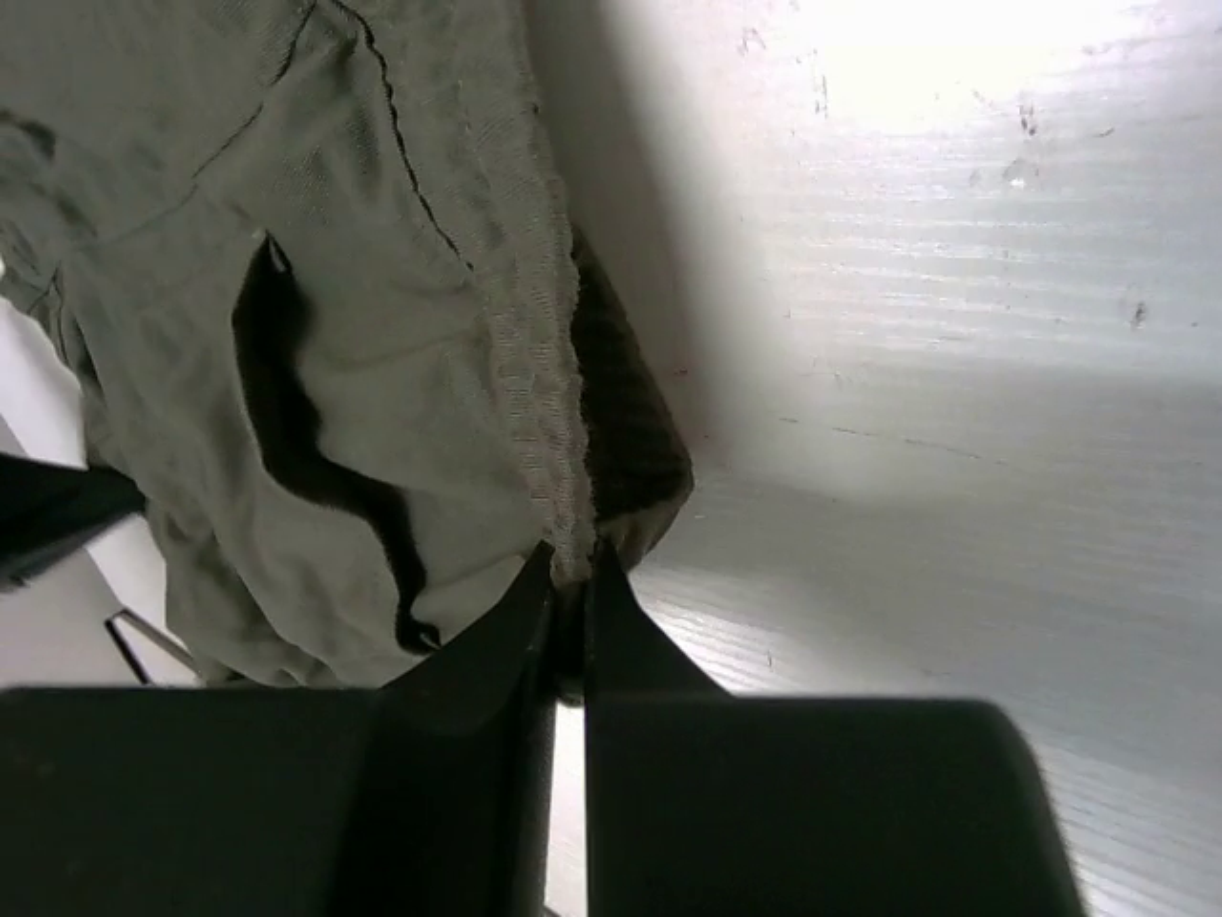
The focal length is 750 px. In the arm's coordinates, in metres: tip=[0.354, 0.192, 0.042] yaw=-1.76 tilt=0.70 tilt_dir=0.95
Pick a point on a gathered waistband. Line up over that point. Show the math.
Gathered waistband: at (547, 409)
Spot straight below the gripper: (617, 522)
Offset right in the picture ≈ -0.010 m
Offset up in the picture ≈ 0.029 m
Picture right, in the arm's axes = (cos(yaw), sin(yaw)) = (cos(-1.76), sin(-1.76)) = (-0.188, -0.982)
Picture up, in the arm's axes = (-sin(yaw), cos(yaw)) = (0.982, -0.188)
Move = offset right * picture right + offset up * picture up = -0.010 * (-0.188, -0.982) + 0.029 * (0.982, -0.188) = (0.030, 0.004) m
Target = tip + move = (0.354, 0.192) + (0.030, 0.004) = (0.384, 0.196) m
Length of the move = sqrt(0.030^2 + 0.004^2) = 0.030 m
Lined up already (within 0.02 m)? 0.030 >= 0.02, so no
